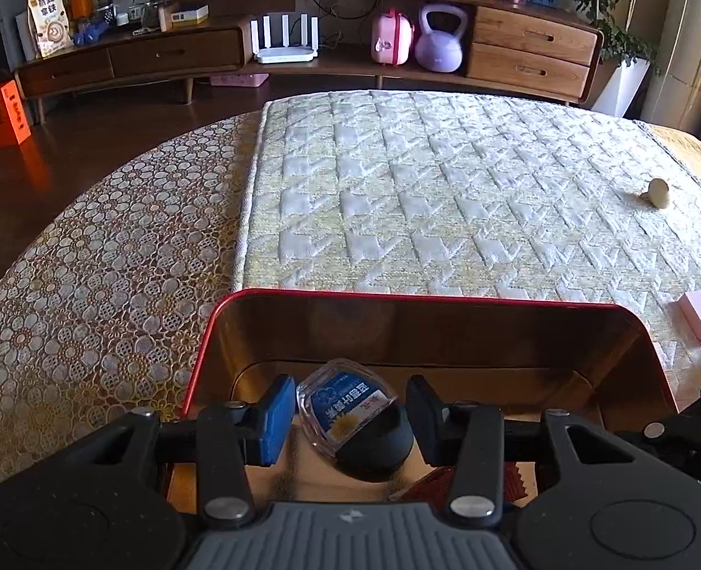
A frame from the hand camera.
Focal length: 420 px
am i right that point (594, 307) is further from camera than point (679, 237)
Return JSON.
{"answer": false}
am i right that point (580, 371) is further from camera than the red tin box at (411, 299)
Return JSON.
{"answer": true}
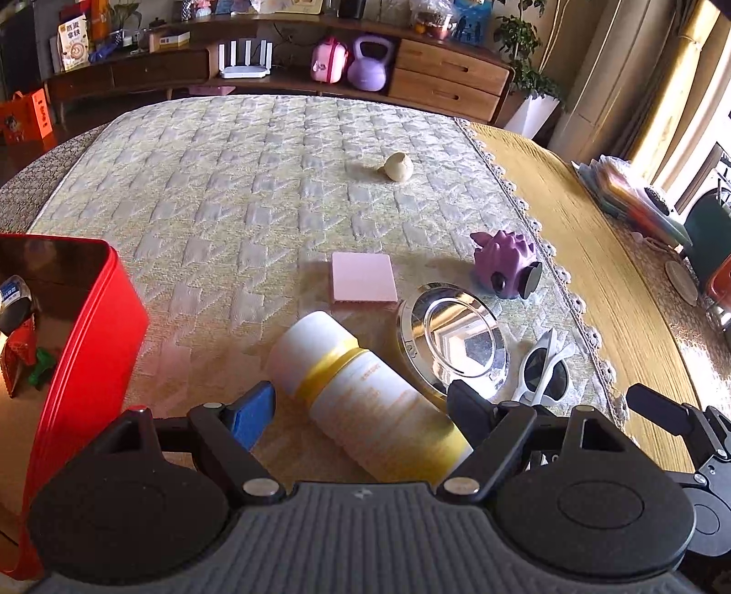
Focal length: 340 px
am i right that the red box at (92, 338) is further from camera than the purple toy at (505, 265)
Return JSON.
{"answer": false}
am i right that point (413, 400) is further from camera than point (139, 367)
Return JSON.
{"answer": false}
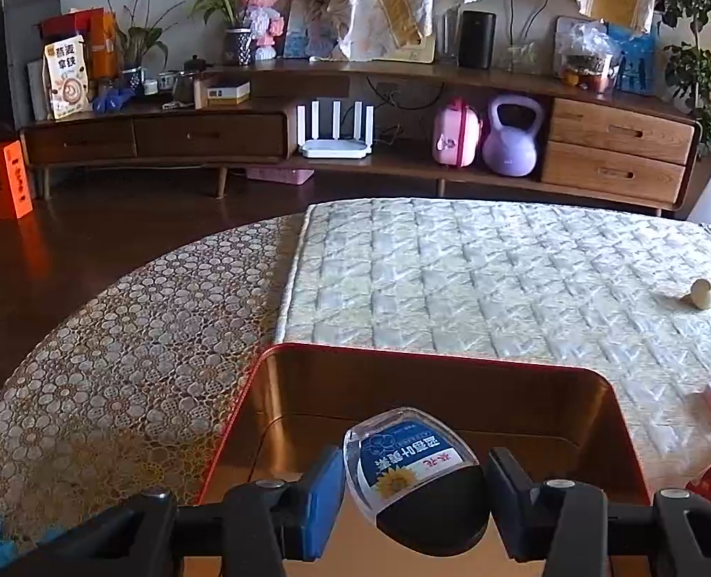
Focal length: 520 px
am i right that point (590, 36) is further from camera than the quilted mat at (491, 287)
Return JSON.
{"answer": true}
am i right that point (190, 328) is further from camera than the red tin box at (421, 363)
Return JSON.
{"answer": true}
